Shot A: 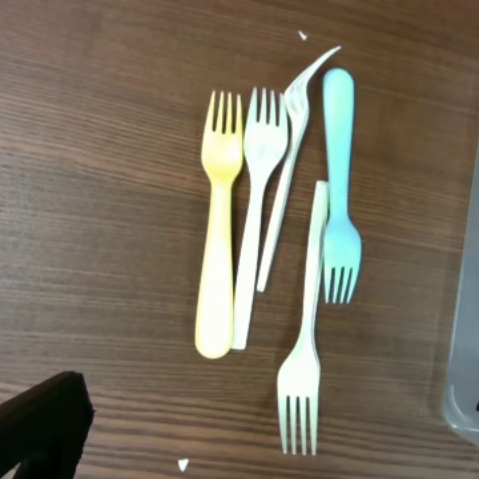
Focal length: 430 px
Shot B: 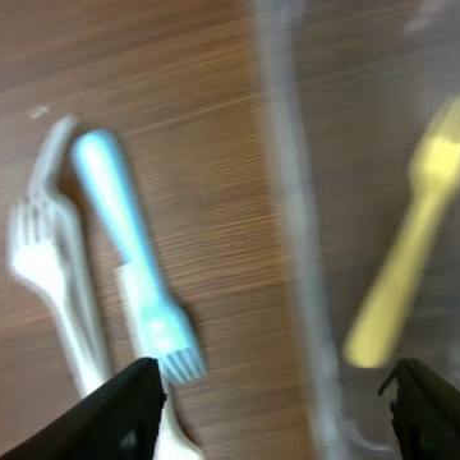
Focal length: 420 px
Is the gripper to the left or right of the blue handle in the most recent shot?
right

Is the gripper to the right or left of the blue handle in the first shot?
left

